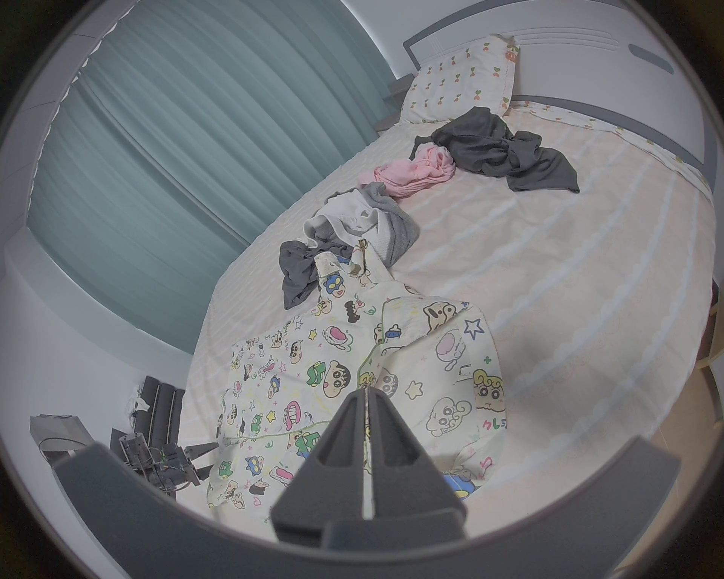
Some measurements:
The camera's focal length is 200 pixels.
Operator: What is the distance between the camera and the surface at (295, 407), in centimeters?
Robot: 29.3 cm
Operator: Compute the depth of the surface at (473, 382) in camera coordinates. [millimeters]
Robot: 182 mm
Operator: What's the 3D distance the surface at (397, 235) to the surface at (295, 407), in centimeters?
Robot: 35.0 cm
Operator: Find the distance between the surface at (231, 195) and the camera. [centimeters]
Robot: 113.6 cm
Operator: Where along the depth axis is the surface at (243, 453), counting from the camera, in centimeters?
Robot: 28.9 cm
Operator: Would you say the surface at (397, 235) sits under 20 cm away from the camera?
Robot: no
